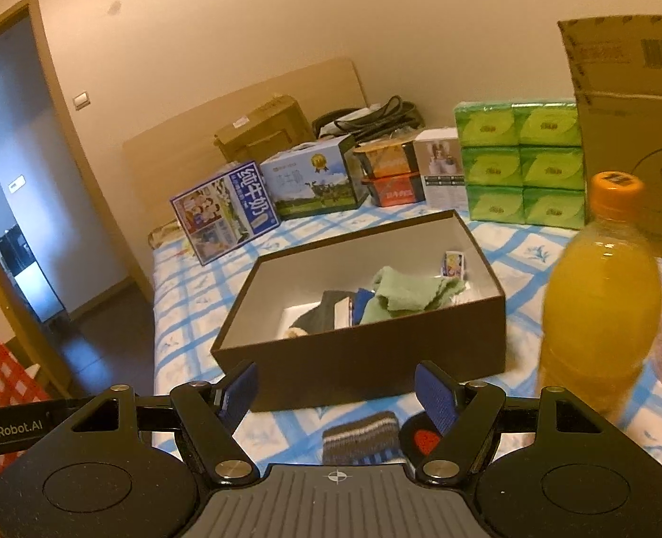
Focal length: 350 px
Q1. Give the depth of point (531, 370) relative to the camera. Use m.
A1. 0.361 m.

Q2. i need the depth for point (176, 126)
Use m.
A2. 1.535 m.

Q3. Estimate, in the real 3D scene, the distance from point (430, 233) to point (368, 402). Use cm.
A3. 28.7 cm.

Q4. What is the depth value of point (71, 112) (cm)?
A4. 130.5 cm.

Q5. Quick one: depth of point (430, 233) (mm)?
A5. 553 mm.

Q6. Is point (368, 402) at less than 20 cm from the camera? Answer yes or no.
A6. No.

